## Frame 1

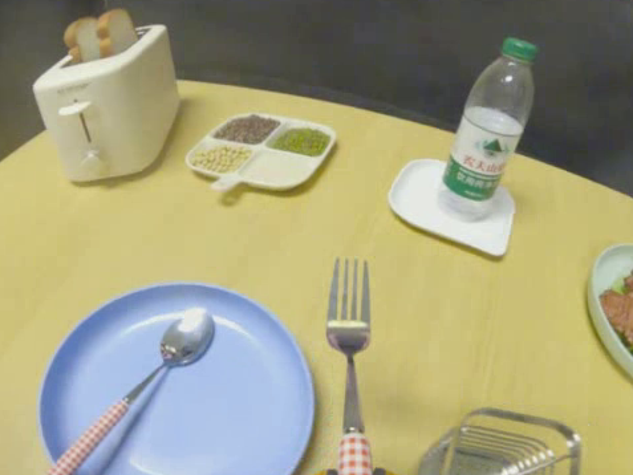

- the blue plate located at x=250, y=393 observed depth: 29.3 centimeters
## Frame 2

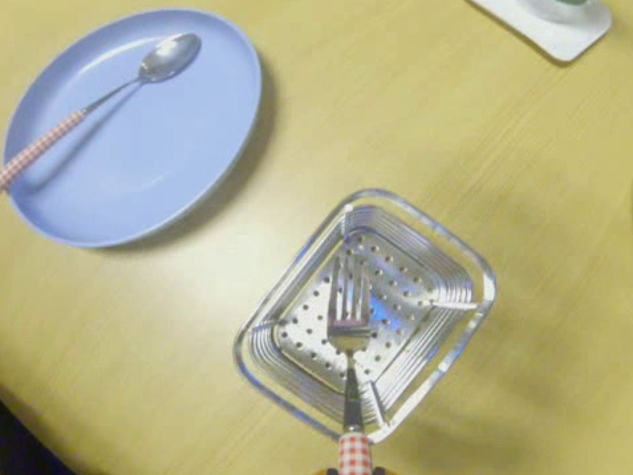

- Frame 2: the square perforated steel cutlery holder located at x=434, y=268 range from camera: 25.8 centimeters
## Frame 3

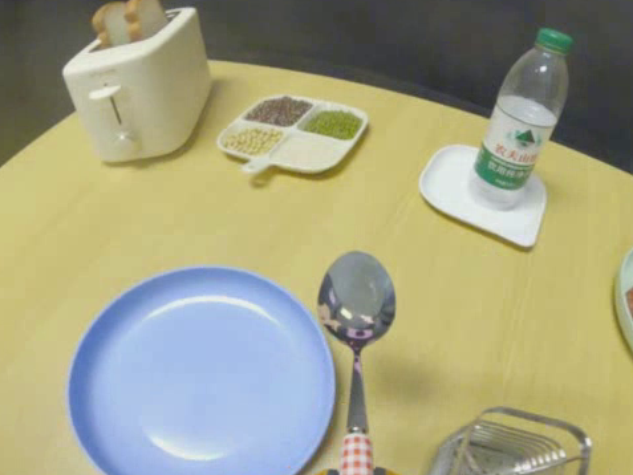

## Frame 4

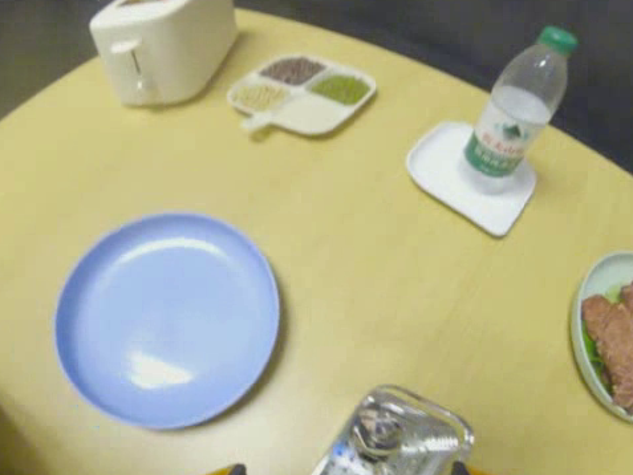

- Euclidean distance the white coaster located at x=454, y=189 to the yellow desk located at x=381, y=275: 14.3 centimeters
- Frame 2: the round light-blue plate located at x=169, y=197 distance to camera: 28.6 centimeters
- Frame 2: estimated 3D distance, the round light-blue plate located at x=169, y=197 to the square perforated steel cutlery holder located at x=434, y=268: 18.3 centimeters
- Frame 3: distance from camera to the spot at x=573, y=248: 40.0 centimeters
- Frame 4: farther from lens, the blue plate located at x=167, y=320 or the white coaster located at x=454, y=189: The white coaster
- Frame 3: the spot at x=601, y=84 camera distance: 49.5 centimeters
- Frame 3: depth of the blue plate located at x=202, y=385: 30.5 centimeters
